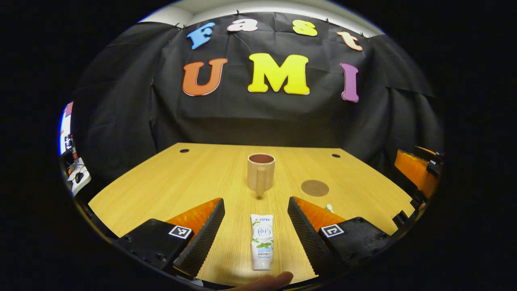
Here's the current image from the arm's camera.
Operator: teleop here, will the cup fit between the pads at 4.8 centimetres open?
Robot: No.
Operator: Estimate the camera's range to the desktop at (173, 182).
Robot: 32.8 centimetres.
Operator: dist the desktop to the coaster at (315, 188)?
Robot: 43.5 centimetres.
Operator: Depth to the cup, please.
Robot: 28.5 centimetres.
